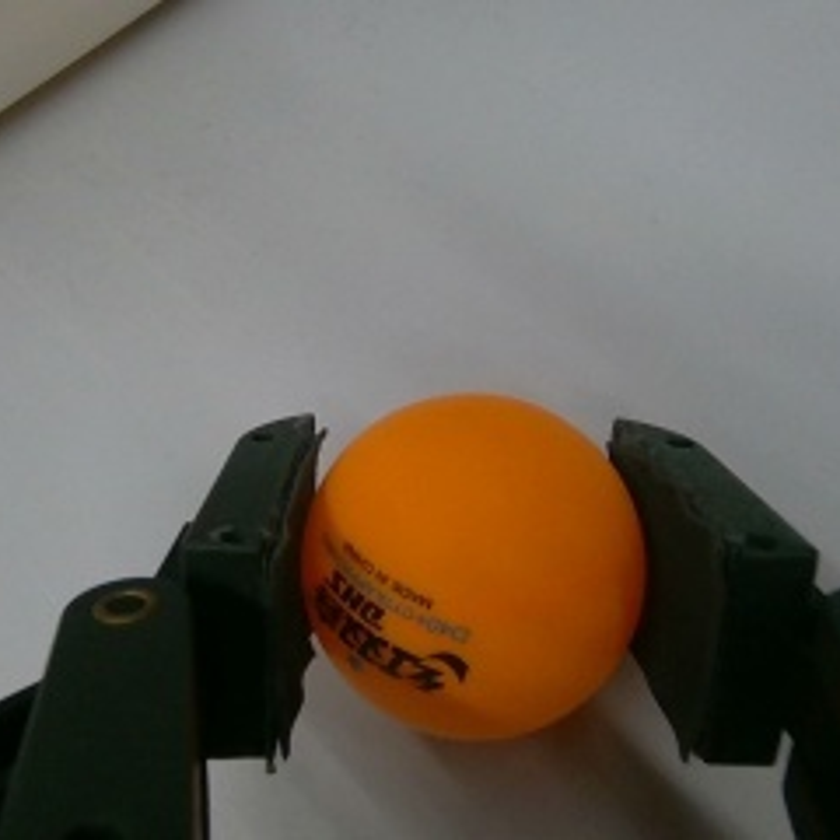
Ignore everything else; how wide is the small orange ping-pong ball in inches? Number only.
1.3
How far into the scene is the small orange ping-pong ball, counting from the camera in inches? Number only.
2.4
